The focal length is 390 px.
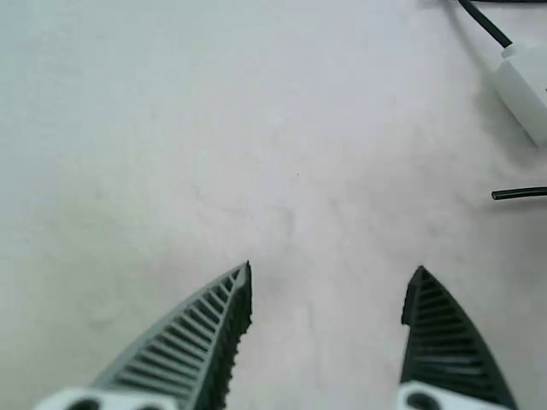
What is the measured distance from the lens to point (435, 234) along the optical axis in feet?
0.63

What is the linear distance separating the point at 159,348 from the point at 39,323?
0.507 feet

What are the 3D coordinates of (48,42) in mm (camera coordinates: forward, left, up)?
(279, 163, 117)

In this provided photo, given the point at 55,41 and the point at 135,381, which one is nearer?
the point at 135,381

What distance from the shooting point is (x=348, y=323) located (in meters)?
0.18

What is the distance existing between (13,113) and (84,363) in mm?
174

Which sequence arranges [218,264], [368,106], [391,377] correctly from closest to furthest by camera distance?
[391,377]
[218,264]
[368,106]

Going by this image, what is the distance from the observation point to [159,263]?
0.21 m

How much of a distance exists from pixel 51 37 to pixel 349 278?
26.9 cm

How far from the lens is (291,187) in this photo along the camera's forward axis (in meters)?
0.21

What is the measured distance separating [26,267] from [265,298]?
5.39 inches

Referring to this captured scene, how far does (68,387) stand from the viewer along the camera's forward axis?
190mm

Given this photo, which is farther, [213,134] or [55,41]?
[55,41]

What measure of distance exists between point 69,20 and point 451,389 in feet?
1.08

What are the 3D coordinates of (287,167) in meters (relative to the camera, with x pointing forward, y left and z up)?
(0.217, -0.007, 0.021)

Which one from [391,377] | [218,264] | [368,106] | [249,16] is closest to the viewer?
[391,377]

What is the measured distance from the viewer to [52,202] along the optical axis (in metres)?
0.23

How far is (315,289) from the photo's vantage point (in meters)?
0.19

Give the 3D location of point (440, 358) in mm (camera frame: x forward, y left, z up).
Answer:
(87, -37, -35)

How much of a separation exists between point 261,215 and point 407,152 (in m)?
0.09

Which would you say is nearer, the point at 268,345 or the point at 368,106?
the point at 268,345

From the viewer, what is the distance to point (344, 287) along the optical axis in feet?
0.62

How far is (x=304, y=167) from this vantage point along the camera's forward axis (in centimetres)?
21.5
